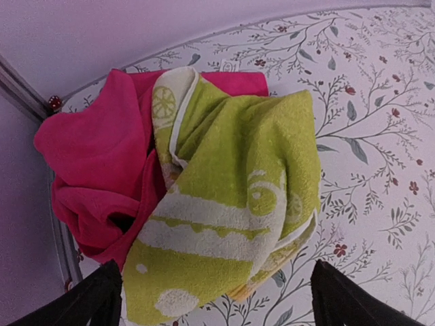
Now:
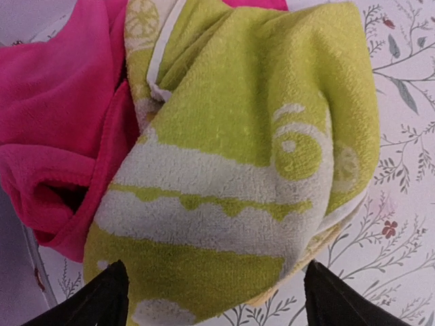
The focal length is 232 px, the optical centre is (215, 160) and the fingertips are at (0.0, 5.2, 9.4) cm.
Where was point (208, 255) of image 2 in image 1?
[207, 260]
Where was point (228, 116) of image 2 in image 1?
[221, 177]
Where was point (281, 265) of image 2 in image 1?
[251, 266]
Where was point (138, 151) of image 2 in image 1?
[168, 197]
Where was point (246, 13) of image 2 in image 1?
[235, 103]
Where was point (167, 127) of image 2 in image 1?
[185, 184]
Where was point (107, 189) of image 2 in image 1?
[147, 219]
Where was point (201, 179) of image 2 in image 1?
[204, 215]
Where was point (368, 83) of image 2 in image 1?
[309, 153]
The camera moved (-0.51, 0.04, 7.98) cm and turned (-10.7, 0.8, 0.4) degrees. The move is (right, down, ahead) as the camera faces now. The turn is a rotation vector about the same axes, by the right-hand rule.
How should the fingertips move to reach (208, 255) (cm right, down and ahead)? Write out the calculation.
Same point in image 1: (207, 260)
Lens distortion: too large to triangulate
Estimated depth ≈ 10.5 cm
Right of the camera ≈ -0.3 cm
Down from the camera ≈ 4.6 cm
From the fingertips = (right, down, depth) - fingertips = (-0.3, 4.6, 10.5) - (0.0, 5.2, 9.4) = (-0.3, -0.6, 1.1) cm
Is that point where the fingertips would close? maybe
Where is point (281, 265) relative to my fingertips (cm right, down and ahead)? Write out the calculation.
Same point in image 1: (251, 266)
Lens distortion: large, but it has little effect on this depth
Corrected for the turn = (251, 266) rotated by (10.7, -0.8, -0.4) degrees = (246, 217)
Parallax in y = 217 - 265 = -48 px
Pixels from centre = 217 - 160 = 57 px
Depth = (focal length * move down - pixels from centre * move ahead) / parallax = (232 * 0.04 - 57 * 7.98) / (-48) = (9.28 - 454.86) / (-48) = -445.58 / (-48) = 9.3 cm
Right of the camera ≈ 2.9 cm
Down from the camera ≈ 4.7 cm
From the fingertips = (right, down, depth) - fingertips = (2.9, 4.7, 9.3) - (0.0, 5.2, 9.4) = (2.9, -0.5, -0.1) cm
Is that point where the fingertips would close? maybe
